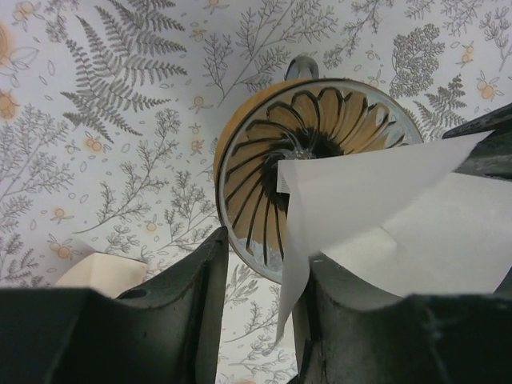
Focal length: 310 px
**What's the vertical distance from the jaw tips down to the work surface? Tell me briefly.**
The drop is 0.172 metres.

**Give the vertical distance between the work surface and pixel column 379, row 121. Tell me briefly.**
Its height is 0.152 metres.

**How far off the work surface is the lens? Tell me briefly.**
It's 0.311 metres up.

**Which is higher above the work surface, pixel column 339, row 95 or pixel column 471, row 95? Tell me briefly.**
Pixel column 339, row 95 is higher.

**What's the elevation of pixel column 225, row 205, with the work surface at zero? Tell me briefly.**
It's 0.157 metres up.

